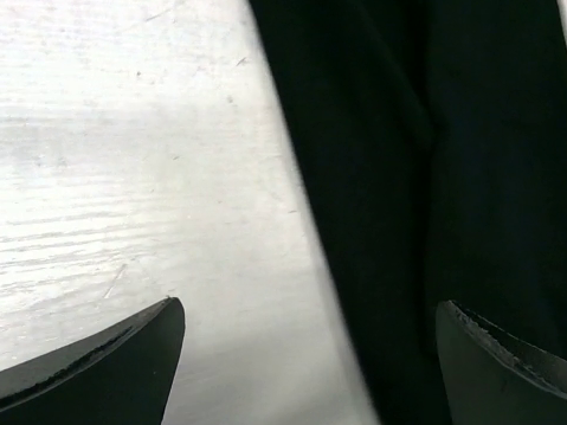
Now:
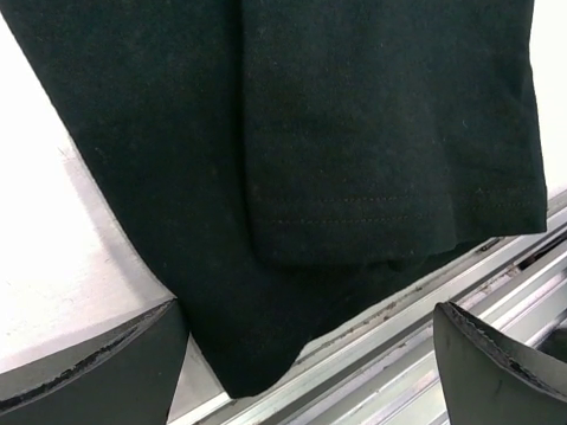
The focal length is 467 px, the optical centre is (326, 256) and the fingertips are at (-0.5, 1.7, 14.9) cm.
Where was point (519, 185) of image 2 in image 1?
out of view
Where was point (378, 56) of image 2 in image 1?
[503, 228]
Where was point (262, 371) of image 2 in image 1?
out of view
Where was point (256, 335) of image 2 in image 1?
[422, 404]
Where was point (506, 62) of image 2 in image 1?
out of view
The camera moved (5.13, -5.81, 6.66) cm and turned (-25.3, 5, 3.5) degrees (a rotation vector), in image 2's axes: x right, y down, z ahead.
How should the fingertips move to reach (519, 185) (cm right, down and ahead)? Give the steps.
Same point in image 1: out of view, so can't triangulate
Estimated depth ~ 21.1 cm
Right of the camera = (x - centre x) * depth / focal length = (519 - 326) * 21.1 / 467 = 8.7 cm
Down from the camera = (y - centre y) * depth / focal length = (185 - 256) * 21.1 / 467 = -3.2 cm
Offset = (right, down, depth) - fingertips = (8.7, -3.2, 21.1) - (-0.5, 1.7, 14.9) = (9.2, -4.9, 6.2) cm
Would the fingertips close on that exact spot? no
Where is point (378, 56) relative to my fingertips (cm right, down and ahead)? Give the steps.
Same point in image 1: (503, 228)
Lens distortion: small
Corrected for the turn = (503, 228) rotated by (25.3, -5, -3.5) degrees = (469, -7)
Shift in x = 469 - 378 = 91 px
Pixels from centre = 469 - 326 = 143 px
Depth = (focal length * move right - pixels from centre * move ahead) / shift = (467 * 5.13 - 143 * 6.66) / 91 = (2395.71 - 952.38) / 91 = 1443.33 / 91 = 15.9 cm
Right of the camera = (x - centre x) * depth / focal length = (378 - 326) * 15.9 / 467 = 1.8 cm
Down from the camera = (y - centre y) * depth / focal length = (56 - 256) * 15.9 / 467 = -6.8 cm
Offset = (right, down, depth) - fingertips = (1.8, -6.8, 15.9) - (-0.5, 1.7, 14.9) = (2.3, -8.5, 1.0) cm
Would the fingertips close on that exact spot? no
